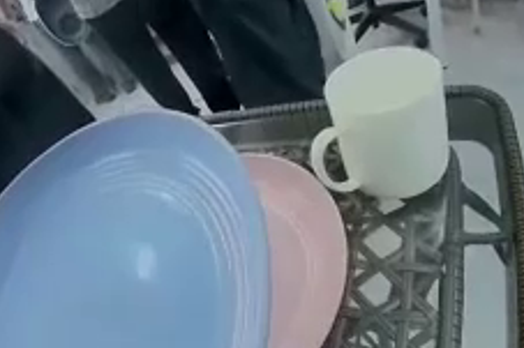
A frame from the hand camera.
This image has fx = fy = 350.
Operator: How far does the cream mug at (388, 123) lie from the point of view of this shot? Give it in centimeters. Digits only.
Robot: 21.1
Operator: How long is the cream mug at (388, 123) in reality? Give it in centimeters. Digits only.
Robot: 11.5
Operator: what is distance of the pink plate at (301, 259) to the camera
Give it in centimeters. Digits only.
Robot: 25.1
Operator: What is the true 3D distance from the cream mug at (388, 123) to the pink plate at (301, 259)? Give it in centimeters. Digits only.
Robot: 11.3
